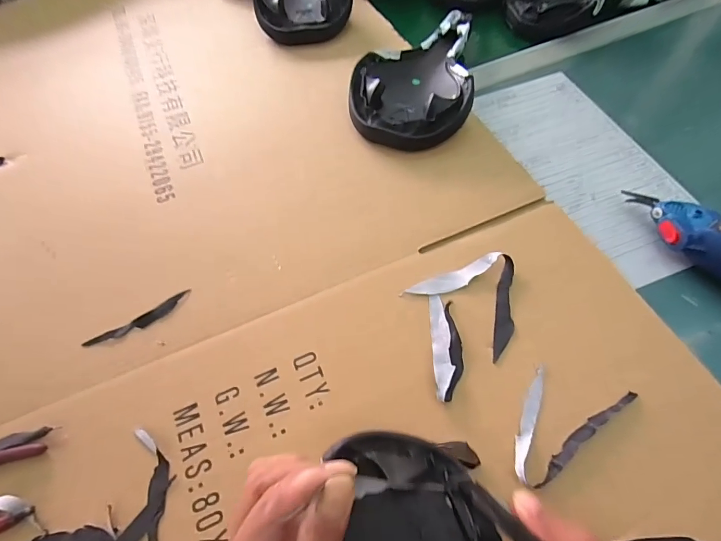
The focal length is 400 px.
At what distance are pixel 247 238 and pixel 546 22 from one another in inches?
20.43

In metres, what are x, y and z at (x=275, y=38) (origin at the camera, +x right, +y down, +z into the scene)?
(-0.121, -0.332, 0.572)

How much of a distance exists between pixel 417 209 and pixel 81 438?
353 mm

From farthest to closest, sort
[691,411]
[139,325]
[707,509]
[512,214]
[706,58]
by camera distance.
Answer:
[706,58], [512,214], [139,325], [691,411], [707,509]

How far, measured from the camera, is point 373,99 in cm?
45.3

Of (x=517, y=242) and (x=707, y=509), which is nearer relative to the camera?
(x=707, y=509)

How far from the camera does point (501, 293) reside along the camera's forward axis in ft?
1.179

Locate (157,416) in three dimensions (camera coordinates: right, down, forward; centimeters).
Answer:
(-16.3, 11.7, 32.1)

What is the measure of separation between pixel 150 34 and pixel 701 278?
0.777 meters

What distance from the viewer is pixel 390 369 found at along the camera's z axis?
0.334 meters

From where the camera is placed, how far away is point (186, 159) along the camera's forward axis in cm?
46.5

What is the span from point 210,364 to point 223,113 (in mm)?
325

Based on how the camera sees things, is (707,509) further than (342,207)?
No

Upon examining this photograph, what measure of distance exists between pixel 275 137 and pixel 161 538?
0.403m

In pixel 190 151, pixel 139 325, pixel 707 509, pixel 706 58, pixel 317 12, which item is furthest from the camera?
pixel 706 58

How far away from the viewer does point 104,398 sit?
1.077 ft

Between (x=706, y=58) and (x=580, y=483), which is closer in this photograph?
(x=580, y=483)

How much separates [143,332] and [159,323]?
0.048ft

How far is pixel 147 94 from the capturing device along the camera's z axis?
53.8 cm

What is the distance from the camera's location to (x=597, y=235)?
0.408m

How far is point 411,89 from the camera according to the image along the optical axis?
1.561 feet

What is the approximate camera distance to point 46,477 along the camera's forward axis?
0.305 metres

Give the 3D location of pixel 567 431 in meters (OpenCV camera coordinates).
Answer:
(0.157, 0.122, 0.302)
